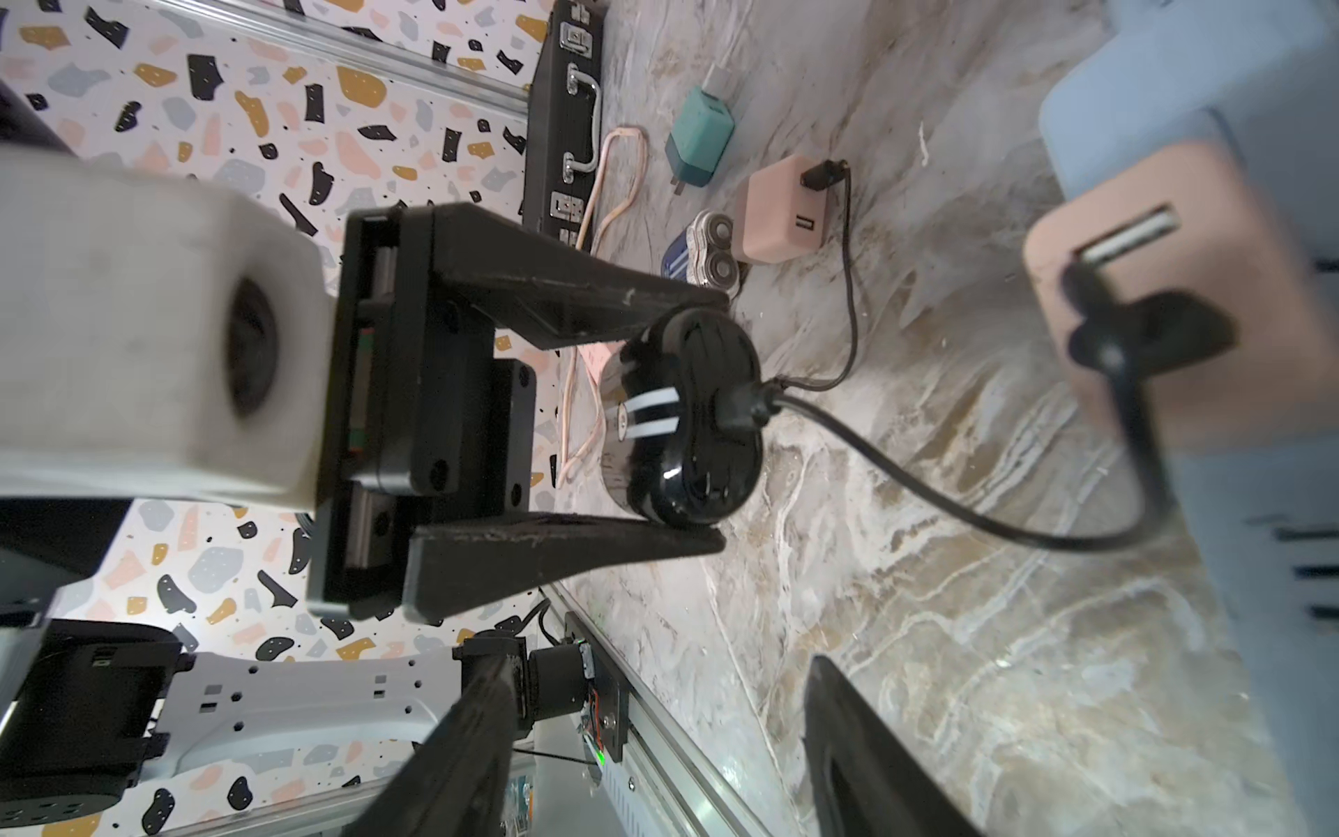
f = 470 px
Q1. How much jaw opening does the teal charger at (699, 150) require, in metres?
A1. 0.041

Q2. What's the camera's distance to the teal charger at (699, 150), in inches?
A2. 12.5

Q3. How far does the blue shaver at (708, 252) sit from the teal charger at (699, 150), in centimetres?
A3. 8.3

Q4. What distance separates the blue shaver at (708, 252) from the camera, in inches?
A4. 11.2

